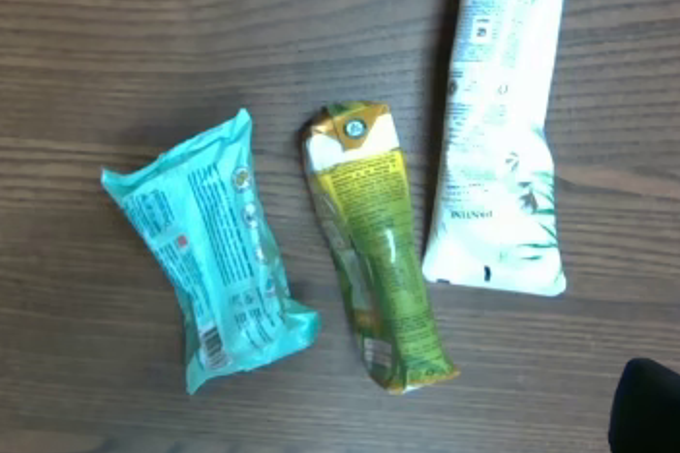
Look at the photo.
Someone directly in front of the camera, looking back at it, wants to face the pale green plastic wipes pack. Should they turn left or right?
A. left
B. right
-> B
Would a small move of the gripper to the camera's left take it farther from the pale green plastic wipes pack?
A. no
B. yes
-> A
